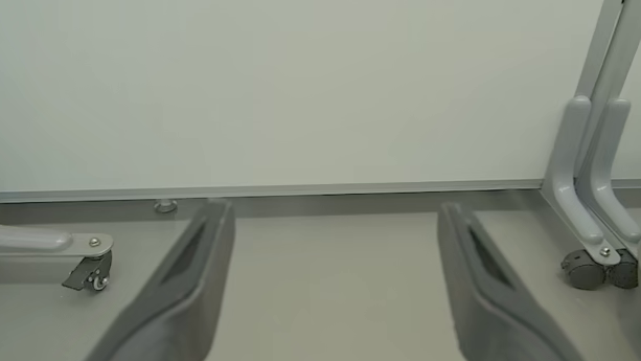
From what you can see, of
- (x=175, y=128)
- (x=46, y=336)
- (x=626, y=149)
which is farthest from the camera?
(x=626, y=149)

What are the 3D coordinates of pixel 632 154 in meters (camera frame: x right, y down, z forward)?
(0.546, -0.046, 0.888)

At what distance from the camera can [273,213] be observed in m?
0.927

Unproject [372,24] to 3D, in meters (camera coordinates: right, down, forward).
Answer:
(0.075, -0.220, 0.726)

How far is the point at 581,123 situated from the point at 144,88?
68.6cm

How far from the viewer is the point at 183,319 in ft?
0.265

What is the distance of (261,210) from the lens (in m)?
0.932

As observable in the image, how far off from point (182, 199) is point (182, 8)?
0.375 meters

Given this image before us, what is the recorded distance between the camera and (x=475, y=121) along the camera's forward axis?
82.6 cm

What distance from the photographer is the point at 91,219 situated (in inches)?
35.39

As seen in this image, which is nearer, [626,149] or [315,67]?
[315,67]

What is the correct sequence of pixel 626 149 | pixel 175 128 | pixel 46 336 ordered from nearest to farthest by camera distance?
pixel 46 336, pixel 175 128, pixel 626 149

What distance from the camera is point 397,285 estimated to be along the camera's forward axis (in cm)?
78.3

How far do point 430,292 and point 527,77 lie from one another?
1.189 feet

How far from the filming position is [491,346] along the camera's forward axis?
0.084 metres

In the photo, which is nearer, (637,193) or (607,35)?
(607,35)

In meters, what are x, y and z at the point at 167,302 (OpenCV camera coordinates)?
(-0.024, 0.019, 0.081)

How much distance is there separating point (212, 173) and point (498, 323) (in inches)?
30.71

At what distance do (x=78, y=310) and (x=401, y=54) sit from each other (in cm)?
59.4

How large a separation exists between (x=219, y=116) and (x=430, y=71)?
1.066ft

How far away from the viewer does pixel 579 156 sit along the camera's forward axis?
0.872 m

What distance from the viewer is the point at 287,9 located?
70.4cm
